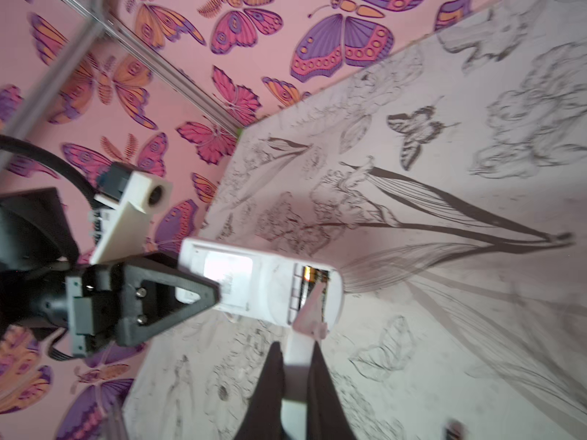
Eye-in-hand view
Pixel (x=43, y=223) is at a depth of 8.7 in.
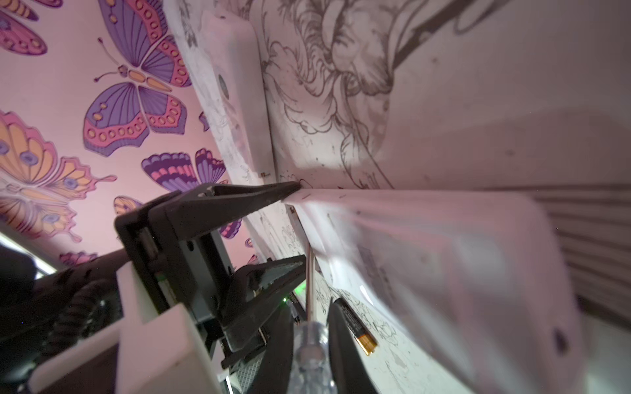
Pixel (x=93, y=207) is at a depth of 17.7 in.
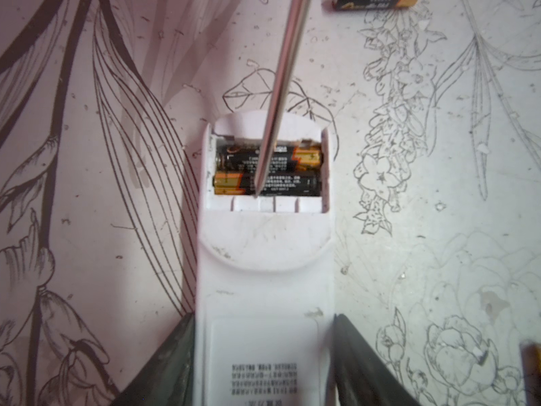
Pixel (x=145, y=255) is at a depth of 4.1 in.
